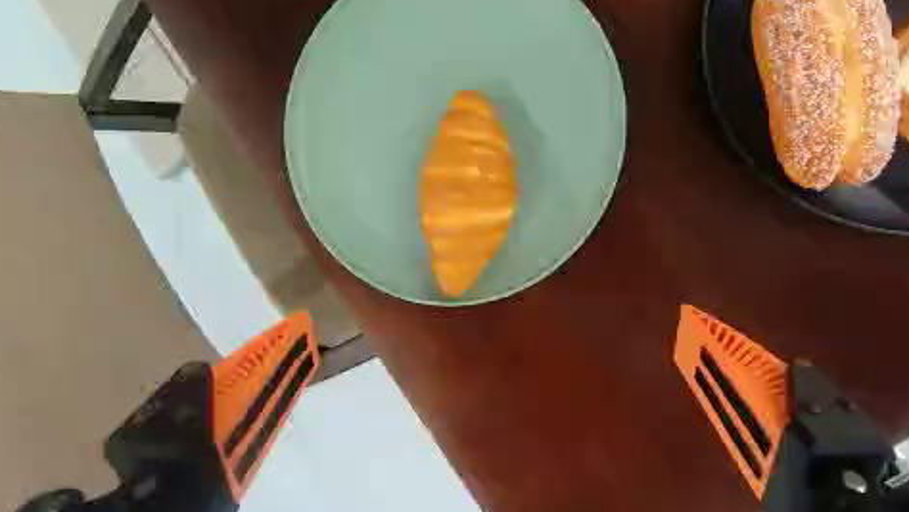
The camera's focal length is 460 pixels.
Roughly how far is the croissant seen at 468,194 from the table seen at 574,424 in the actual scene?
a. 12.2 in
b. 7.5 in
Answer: b. 7.5 in
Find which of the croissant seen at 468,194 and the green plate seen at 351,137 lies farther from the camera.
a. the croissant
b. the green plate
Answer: b. the green plate
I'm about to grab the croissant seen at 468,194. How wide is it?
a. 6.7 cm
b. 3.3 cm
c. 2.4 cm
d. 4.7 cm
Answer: a. 6.7 cm
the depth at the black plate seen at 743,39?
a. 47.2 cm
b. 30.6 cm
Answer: b. 30.6 cm
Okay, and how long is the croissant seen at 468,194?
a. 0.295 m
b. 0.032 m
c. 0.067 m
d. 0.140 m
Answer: d. 0.140 m
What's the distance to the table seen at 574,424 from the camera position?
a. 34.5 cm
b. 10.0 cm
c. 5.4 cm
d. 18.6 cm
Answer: a. 34.5 cm
